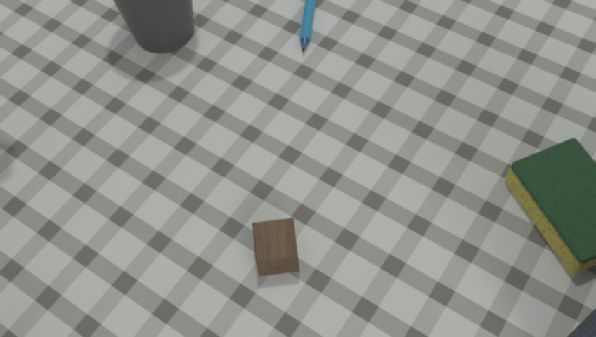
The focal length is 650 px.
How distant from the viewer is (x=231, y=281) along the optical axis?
19.46 inches

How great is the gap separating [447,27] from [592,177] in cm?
20.7

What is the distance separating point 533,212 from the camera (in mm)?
501

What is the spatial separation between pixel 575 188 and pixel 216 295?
0.285 meters

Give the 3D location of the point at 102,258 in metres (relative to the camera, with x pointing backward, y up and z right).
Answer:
(-0.510, -0.071, -0.153)

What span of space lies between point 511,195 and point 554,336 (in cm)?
11.6

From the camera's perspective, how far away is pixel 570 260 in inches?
18.72

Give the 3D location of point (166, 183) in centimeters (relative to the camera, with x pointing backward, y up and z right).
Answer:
(-54.3, -1.3, -11.0)

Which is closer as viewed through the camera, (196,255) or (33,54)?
(196,255)

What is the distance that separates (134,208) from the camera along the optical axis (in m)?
0.532

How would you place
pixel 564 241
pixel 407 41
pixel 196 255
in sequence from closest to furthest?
pixel 564 241 → pixel 196 255 → pixel 407 41

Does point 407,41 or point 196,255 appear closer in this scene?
point 196,255

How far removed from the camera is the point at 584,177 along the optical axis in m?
0.496

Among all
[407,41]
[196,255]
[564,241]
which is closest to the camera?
[564,241]

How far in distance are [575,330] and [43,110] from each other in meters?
0.471

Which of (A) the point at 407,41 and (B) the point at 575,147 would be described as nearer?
(B) the point at 575,147

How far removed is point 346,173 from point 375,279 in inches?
3.81

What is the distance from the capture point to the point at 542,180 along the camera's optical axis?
0.497 meters

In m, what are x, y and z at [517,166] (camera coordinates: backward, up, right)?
(-0.505, 0.002, 0.171)

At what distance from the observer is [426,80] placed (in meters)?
0.589

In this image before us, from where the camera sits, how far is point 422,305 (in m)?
0.477

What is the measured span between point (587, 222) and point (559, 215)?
2.0cm

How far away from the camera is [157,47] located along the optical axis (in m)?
0.611
